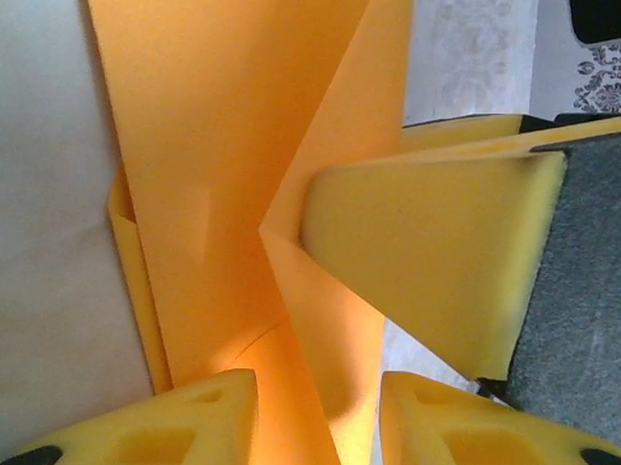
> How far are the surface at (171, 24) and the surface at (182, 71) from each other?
roughly 0.7 centimetres
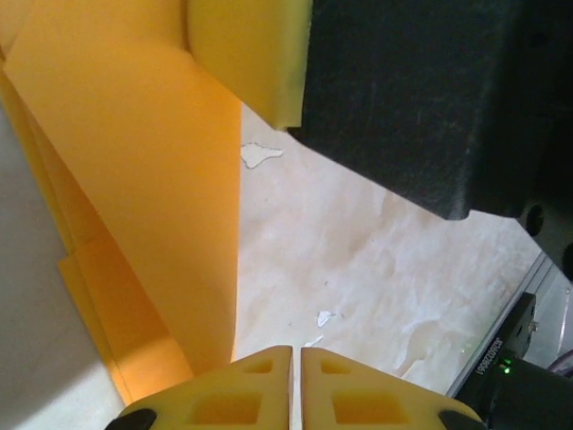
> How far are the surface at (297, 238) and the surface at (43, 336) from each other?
roughly 7.6 centimetres
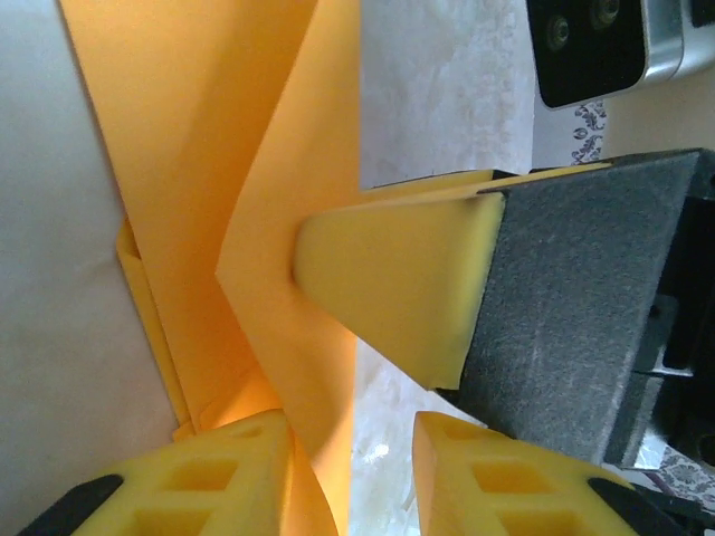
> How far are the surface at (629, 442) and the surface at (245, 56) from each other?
roughly 11.7 centimetres
